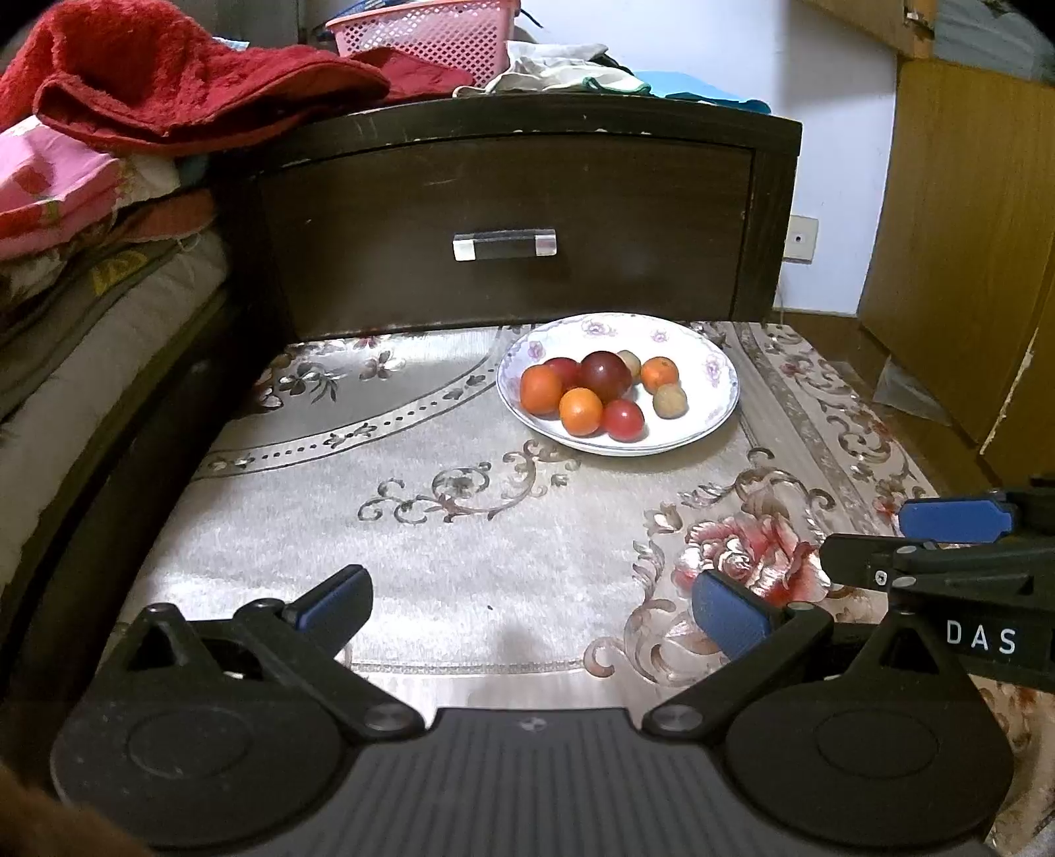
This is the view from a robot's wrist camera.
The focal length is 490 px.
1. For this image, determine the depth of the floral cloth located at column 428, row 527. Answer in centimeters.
29.8 cm
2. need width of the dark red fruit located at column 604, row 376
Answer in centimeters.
4.0 cm
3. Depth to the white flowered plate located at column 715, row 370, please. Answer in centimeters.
36.5 cm
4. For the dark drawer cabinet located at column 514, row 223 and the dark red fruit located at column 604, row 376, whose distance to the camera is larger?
The dark drawer cabinet
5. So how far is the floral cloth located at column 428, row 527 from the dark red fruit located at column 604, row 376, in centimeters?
15.8 cm
